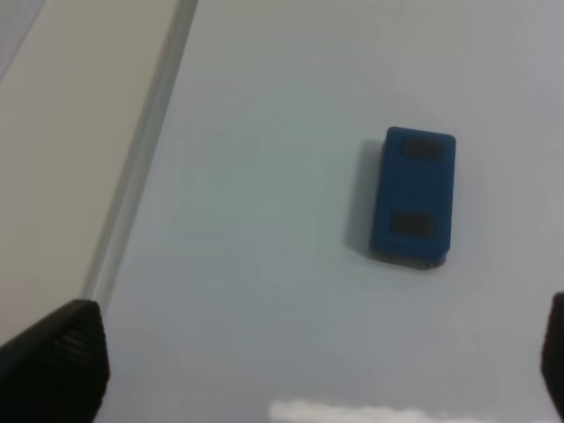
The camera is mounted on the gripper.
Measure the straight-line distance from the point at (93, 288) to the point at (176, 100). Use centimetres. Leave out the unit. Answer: 19.5
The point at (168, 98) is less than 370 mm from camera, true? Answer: nope
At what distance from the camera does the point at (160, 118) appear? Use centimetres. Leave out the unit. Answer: 47.6
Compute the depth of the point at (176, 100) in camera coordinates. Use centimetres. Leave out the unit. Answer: 48.7
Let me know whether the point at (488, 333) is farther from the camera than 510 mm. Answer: nope
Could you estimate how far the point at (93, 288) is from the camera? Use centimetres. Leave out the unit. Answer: 37.4
